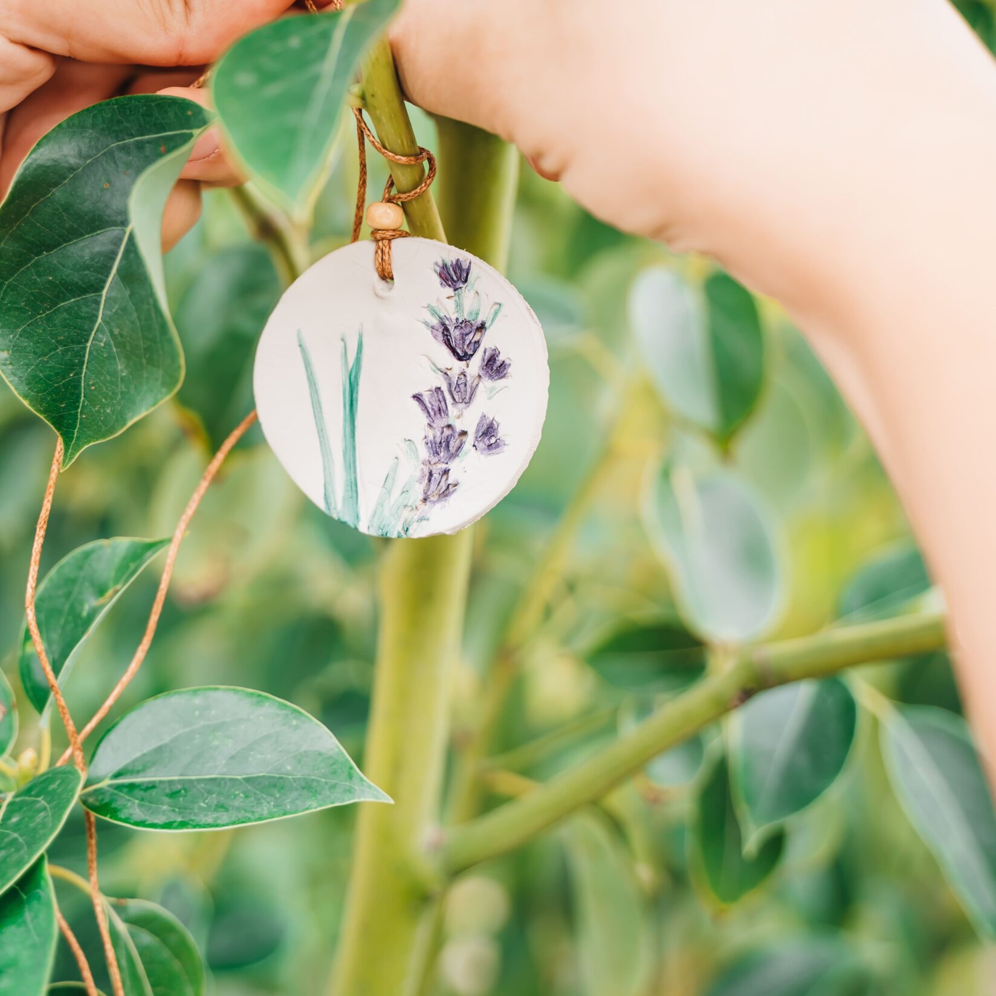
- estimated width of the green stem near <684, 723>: 0.9 cm
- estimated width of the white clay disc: 5.9 cm
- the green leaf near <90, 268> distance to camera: 26.0 cm
